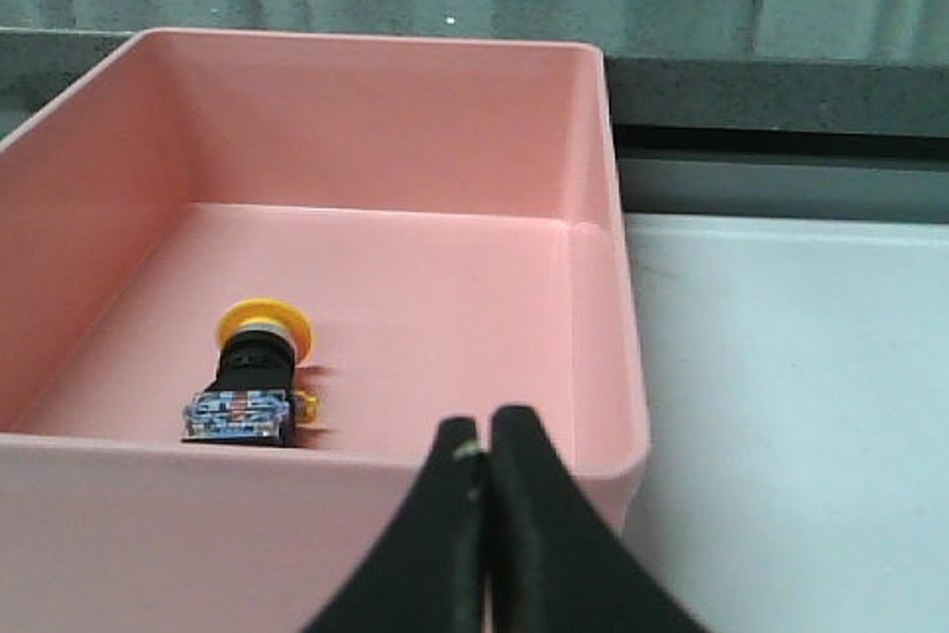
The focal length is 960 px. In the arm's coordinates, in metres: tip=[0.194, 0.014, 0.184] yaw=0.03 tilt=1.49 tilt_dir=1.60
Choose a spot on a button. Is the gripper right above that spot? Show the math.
Button: at (252, 368)
Going straight down, the gripper lands: below the image
Gap right in the image ~ -0.097 m
Gap up in the image ~ 0.218 m
Image right, in the arm's axes = (cos(yaw), sin(yaw)) = (cos(0.03), sin(0.03)) = (1.000, 0.030)
Image up, in the arm's axes = (-sin(yaw), cos(yaw)) = (-0.030, 1.000)
Move = gap right * image right + gap up * image up = -0.097 * (1.000, 0.030) + 0.218 * (-0.030, 1.000) = (-0.104, 0.215) m
Target = tip + move = (0.194, 0.014) + (-0.104, 0.215) = (0.090, 0.229) m
Distance to move = sqrt((-0.104)**2 + 0.215**2) = 0.239 m
Lined up (within 0.02 m)? 0.239 >= 0.02, so no
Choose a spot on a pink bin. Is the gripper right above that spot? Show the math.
Pink bin: at (350, 512)
Going straight down, the gripper lands: below the image
Gap right in the image ~ -0.039 m
Gap up in the image ~ 0.090 m
Image right, in the arm's axes = (cos(yaw), sin(yaw)) = (cos(0.03), sin(0.03)) = (1.000, 0.030)
Image up, in the arm's axes = (-sin(yaw), cos(yaw)) = (-0.030, 1.000)
Move = gap right * image right + gap up * image up = -0.039 * (1.000, 0.030) + 0.090 * (-0.030, 1.000) = (-0.042, 0.089) m
Target = tip + move = (0.194, 0.014) + (-0.042, 0.089) = (0.152, 0.103) m
Distance to move = sqrt((-0.042)**2 + 0.089**2) = 0.098 m
Lined up (within 0.02 m)? 0.098 >= 0.02, so no
